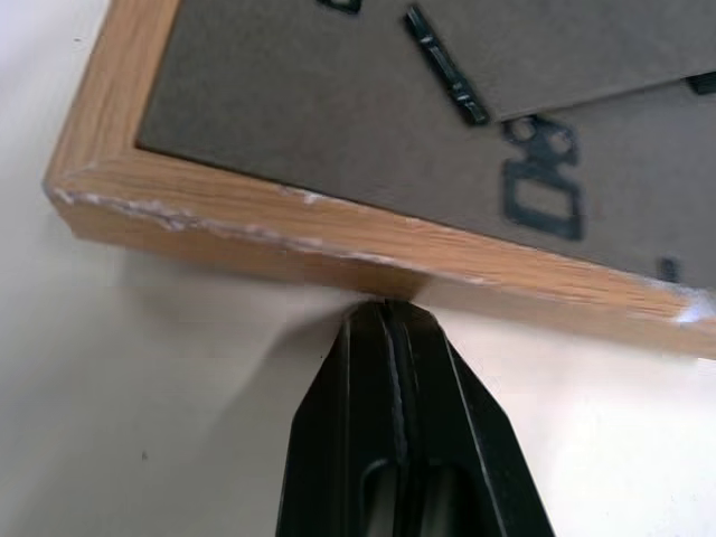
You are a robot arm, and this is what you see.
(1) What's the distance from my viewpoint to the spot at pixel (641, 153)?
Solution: 11.3 cm.
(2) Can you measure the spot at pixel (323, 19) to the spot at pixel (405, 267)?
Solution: Roughly 5.0 cm in a straight line.
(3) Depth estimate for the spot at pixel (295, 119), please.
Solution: Maybe 7.5 cm.
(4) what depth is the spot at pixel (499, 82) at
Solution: 9.7 cm or so.
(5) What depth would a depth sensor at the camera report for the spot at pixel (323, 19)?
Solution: Estimated at 8.3 cm.
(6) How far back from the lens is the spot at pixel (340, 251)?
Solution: Roughly 7.0 cm from the viewpoint.
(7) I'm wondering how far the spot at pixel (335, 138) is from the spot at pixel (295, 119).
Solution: The distance is about 0.7 cm.
